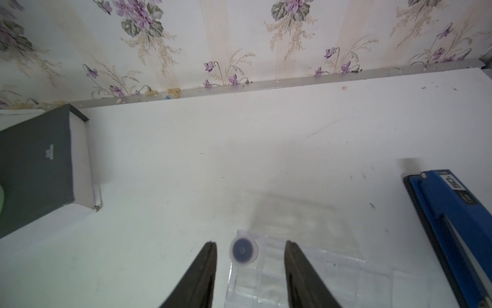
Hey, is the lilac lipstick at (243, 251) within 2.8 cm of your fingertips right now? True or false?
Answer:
True.
